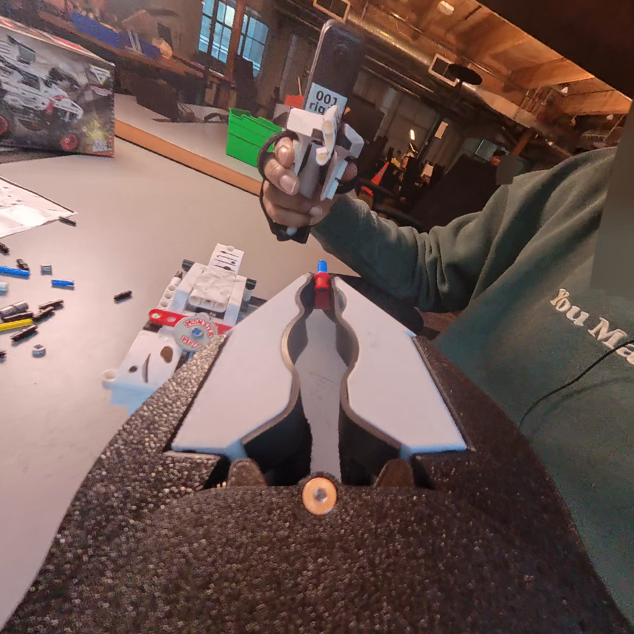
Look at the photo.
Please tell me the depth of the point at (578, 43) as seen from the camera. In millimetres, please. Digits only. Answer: 2890
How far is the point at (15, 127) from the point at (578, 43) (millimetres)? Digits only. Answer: 4771
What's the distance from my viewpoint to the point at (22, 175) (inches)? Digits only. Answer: 15
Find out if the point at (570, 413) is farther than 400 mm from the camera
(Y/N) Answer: N
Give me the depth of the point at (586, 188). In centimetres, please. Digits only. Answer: 28
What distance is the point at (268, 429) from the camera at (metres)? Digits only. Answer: 0.07
